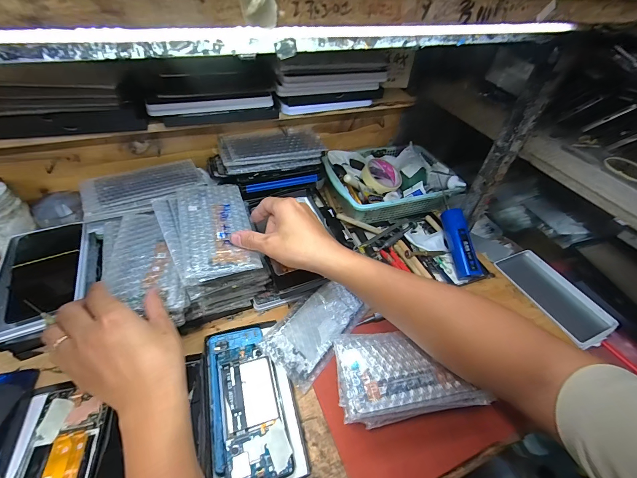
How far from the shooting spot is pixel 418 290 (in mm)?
317

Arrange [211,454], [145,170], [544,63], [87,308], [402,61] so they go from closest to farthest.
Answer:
[87,308] < [211,454] < [544,63] < [145,170] < [402,61]

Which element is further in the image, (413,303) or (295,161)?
(295,161)

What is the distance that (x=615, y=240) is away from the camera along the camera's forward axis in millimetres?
549

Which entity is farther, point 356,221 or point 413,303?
point 356,221

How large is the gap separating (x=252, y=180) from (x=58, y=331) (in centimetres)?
33.6

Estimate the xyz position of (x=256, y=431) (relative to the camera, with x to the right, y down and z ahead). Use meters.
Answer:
(-0.071, 0.221, 0.340)

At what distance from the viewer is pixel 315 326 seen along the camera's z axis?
0.430 m

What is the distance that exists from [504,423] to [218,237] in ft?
1.410

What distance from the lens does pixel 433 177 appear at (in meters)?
0.646

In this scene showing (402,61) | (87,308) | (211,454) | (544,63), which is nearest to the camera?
(87,308)

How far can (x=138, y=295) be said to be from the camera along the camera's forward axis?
360mm

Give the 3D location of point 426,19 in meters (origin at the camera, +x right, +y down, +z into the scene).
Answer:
(0.073, -0.149, 0.202)

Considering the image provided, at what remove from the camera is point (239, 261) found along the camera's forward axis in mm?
376

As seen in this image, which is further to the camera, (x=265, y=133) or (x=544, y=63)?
(x=265, y=133)

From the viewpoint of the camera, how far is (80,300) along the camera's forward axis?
303 millimetres

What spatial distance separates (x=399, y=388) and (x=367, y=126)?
1.672 ft

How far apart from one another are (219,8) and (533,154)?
0.474 meters

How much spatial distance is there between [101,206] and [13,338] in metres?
0.192

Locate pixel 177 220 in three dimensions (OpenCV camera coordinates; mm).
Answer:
(-194, -26, 410)

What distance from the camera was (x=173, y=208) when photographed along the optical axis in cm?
42.6

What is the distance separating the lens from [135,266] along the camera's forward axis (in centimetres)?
38.7

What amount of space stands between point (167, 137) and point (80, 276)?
0.253 m
